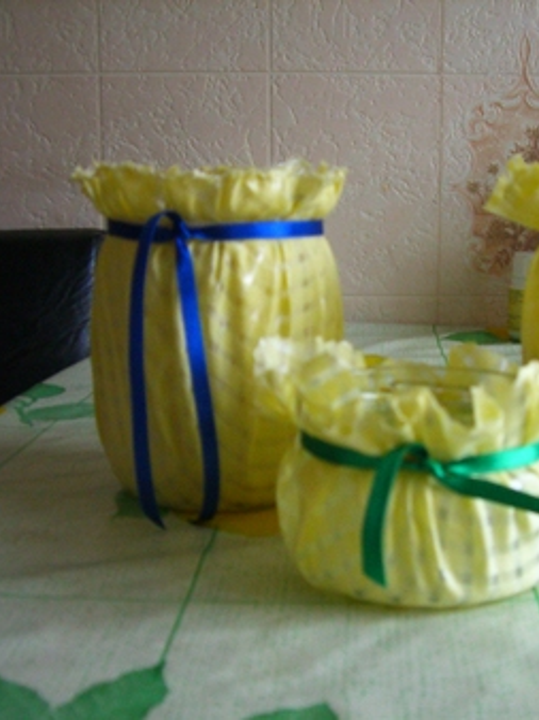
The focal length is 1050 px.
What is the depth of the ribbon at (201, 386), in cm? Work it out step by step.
Opposite edges: (162, 212), (162, 525)
Real span ≈ 13.7 cm
Apparent span = 525 − 212 = 313 px
Distance = focal length × real span / apparent span = 1050 × 13.7 / 313 = 46.0 cm
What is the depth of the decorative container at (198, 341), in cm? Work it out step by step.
Opposite edges: (205, 168), (205, 521)
Real span ≈ 15.6 cm
Apparent span = 521 − 168 = 353 px
Distance = focal length × real span / apparent span = 1050 × 15.6 / 353 = 46.4 cm
